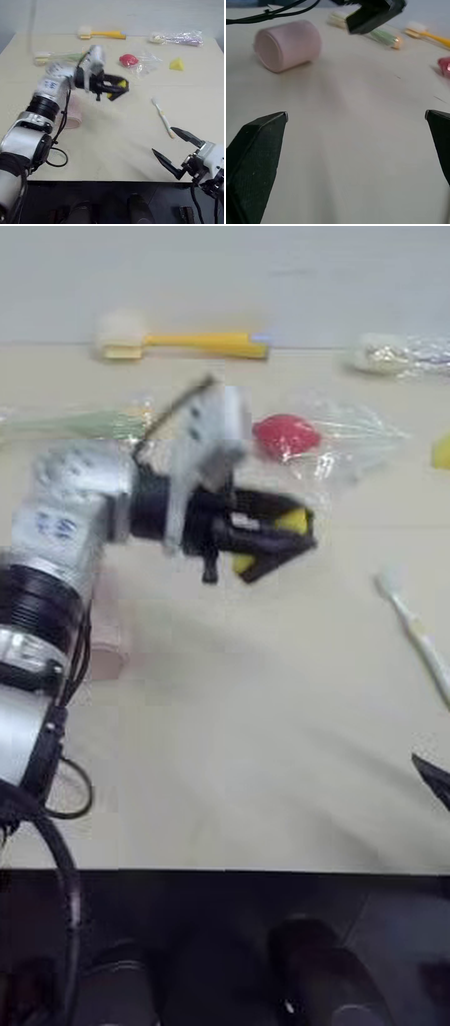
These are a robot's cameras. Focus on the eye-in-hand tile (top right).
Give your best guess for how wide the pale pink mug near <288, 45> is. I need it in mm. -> 73 mm.
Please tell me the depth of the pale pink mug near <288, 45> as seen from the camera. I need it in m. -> 0.338 m.
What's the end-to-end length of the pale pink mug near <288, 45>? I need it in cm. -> 12.1 cm.
